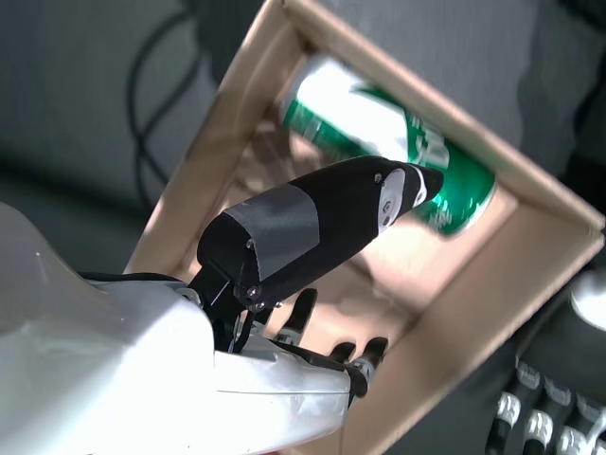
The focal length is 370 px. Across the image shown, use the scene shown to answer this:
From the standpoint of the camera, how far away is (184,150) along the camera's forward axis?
0.954ft

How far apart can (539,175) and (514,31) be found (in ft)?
0.421

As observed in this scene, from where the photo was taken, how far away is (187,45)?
26.6cm

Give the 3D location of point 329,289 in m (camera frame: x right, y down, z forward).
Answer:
(0.018, 0.048, 0.297)

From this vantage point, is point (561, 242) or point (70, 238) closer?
point (561, 242)

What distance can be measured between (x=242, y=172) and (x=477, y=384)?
0.262 meters

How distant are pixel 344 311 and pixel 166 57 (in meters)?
0.235

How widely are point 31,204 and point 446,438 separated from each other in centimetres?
42.8

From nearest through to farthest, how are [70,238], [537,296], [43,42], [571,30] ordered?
[537,296] < [571,30] < [43,42] < [70,238]

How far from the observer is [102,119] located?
0.293m

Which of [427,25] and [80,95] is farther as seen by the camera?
[80,95]

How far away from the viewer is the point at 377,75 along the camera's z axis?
7.69 inches

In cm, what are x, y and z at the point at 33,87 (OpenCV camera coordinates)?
(-21.7, -11.3, 29.3)

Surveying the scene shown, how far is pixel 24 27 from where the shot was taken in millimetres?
279

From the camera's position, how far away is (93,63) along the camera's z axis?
0.280 meters

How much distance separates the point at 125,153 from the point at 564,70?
0.322 m

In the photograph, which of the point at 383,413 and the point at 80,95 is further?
the point at 80,95

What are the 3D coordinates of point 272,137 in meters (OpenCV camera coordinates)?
(-0.025, -0.069, 0.279)

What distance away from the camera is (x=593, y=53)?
0.233 metres

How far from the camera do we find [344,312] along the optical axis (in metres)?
0.301

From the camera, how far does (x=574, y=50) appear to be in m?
0.234

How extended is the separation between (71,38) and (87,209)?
135 millimetres

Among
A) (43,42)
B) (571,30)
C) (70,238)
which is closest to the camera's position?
(571,30)
